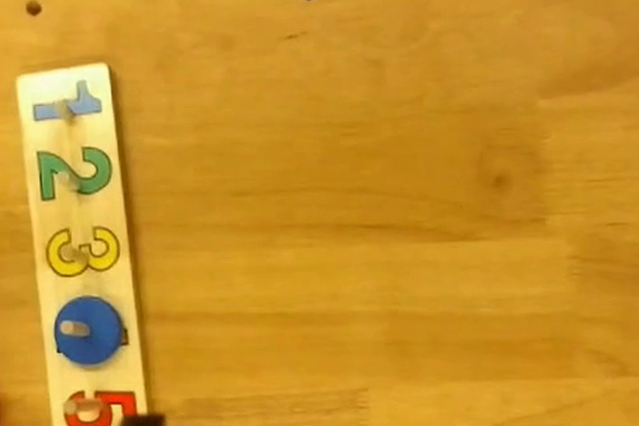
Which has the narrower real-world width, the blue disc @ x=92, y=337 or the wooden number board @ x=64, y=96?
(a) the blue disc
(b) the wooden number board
a
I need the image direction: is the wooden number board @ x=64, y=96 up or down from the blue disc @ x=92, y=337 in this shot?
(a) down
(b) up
b
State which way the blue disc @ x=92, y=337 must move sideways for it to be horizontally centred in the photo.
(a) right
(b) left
a
